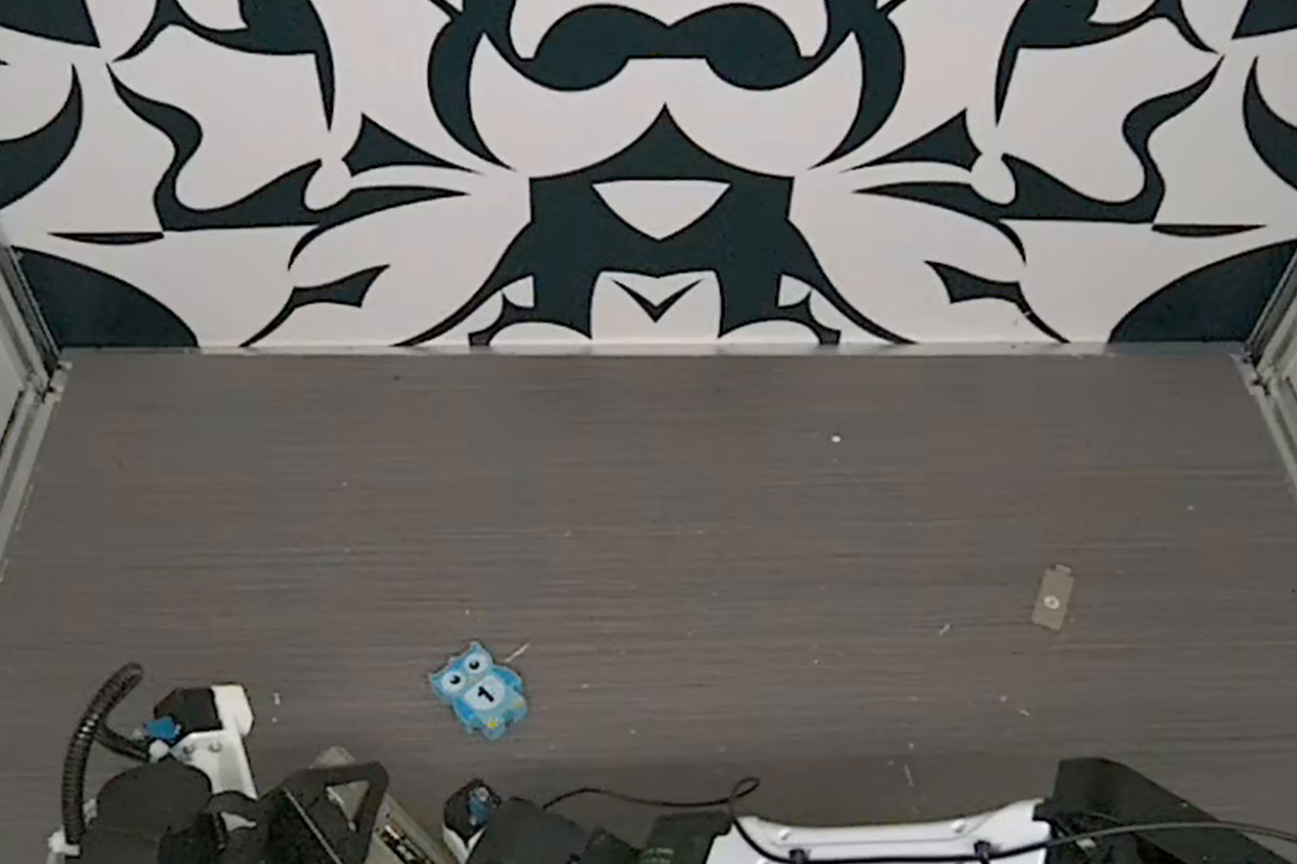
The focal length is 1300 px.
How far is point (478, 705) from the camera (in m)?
0.98
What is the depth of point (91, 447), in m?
1.21
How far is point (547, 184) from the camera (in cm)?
112.8
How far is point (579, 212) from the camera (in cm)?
115.2
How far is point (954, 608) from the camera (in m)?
1.06
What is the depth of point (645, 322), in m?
1.25
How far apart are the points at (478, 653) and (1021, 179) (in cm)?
62.6
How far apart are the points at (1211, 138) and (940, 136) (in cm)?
23.0
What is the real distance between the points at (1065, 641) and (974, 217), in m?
0.39
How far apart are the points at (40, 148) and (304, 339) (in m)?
0.29
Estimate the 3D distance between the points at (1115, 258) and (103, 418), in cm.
95.5
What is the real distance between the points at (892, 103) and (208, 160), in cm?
57.7
